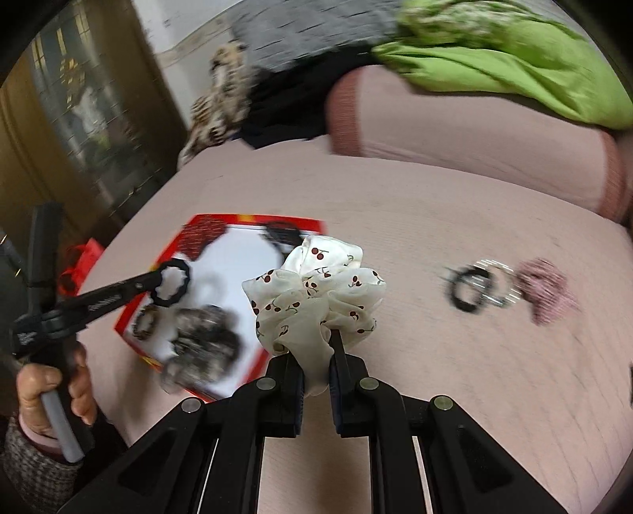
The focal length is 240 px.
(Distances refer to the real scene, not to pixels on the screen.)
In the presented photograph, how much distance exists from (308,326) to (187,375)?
162 mm

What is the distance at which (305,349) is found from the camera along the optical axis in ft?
0.32

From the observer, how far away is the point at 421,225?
12.47 inches

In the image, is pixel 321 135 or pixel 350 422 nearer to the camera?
pixel 350 422

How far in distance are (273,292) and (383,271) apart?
0.648 feet

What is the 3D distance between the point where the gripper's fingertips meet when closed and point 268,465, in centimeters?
15.4

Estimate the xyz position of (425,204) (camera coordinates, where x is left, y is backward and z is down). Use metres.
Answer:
(-0.177, -0.343, -0.108)

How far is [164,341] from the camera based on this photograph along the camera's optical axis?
0.908ft

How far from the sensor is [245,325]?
271 mm

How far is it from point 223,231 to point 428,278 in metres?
0.32

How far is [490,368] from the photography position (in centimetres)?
18.3

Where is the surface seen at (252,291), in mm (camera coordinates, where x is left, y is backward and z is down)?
(31, -123, 9)

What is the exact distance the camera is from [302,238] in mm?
300

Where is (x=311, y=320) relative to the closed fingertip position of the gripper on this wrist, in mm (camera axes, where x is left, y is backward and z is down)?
(2, 23, -15)

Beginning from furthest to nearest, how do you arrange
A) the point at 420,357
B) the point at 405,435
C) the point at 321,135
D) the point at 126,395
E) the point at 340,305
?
1. the point at 321,135
2. the point at 126,395
3. the point at 420,357
4. the point at 340,305
5. the point at 405,435

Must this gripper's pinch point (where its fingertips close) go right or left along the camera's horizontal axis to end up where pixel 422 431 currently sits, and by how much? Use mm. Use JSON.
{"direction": "right", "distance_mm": 35}

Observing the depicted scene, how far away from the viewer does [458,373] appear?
0.629 ft

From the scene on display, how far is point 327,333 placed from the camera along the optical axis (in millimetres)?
110

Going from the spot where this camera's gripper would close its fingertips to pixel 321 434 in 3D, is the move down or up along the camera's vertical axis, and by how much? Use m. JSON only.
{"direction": "down", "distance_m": 0.110}

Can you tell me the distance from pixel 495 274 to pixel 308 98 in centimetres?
57.1

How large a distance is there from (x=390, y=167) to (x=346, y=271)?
40.6cm

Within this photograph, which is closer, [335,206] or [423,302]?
[423,302]

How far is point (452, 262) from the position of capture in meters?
0.27

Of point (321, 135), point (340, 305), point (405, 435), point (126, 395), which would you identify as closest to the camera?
point (405, 435)

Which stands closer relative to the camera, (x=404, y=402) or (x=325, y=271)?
(x=404, y=402)

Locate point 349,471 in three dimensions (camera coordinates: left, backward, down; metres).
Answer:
(-0.032, -0.157, 0.172)

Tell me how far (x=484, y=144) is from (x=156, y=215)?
797 mm
